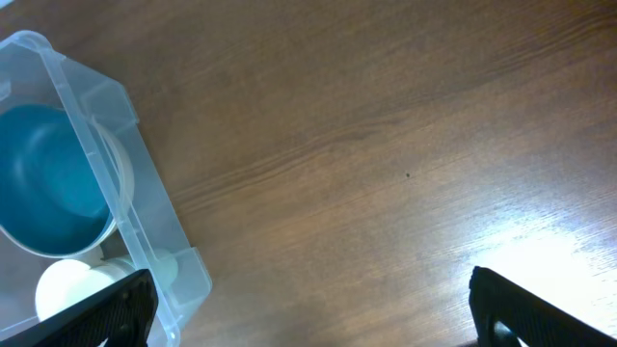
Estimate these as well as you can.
(1) Operator question: is the container at (89,88) on the right of the gripper?
Solution: no
(2) Robot self-check: advance 6.7in in gripper direction; still short of the container at (89,88)?
Solution: yes
(3) Estimate the vertical offset, in the gripper frame, from the end-effector axis to the container at (89,88).
Solution: 0.3in up
